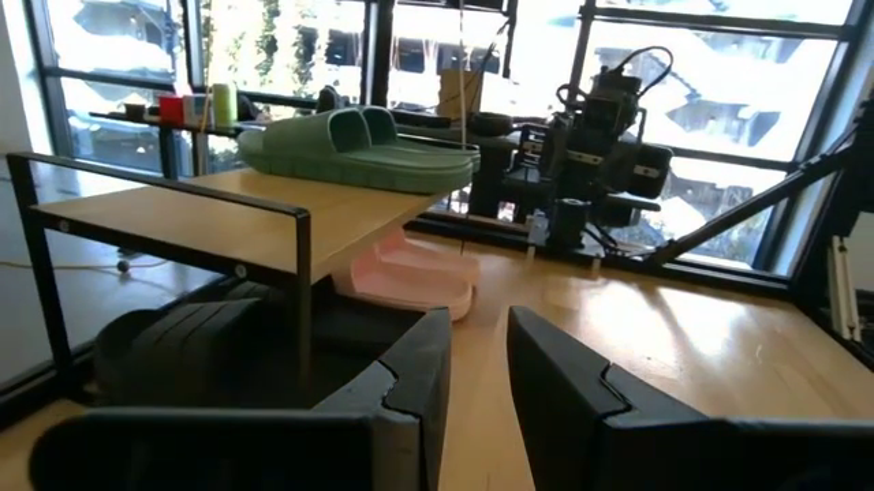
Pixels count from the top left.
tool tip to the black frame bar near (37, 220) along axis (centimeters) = 17.0
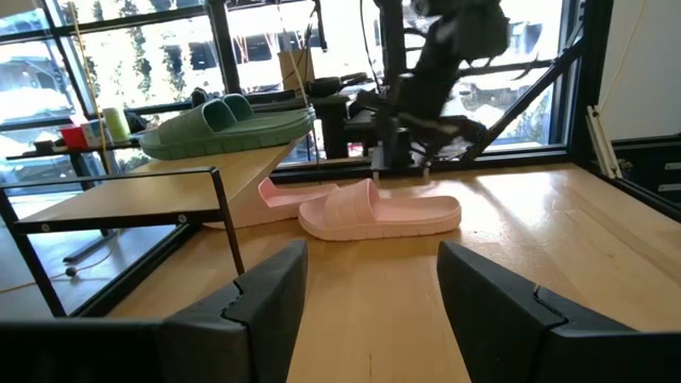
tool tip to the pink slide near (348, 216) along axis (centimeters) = 37.8
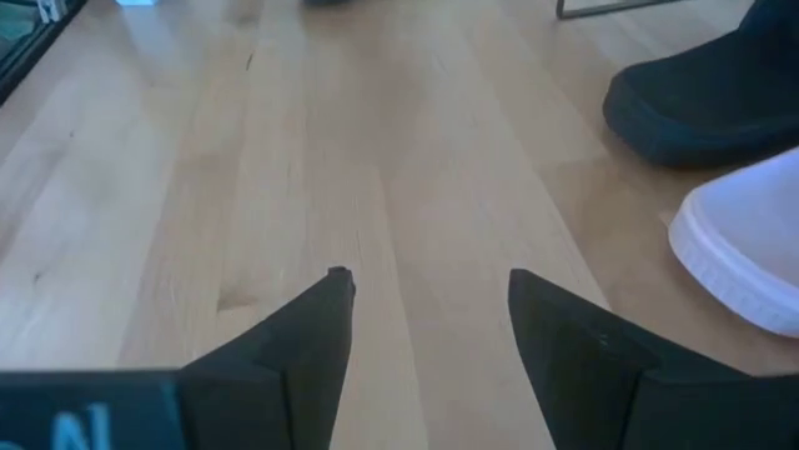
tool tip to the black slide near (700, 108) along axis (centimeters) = 13.7
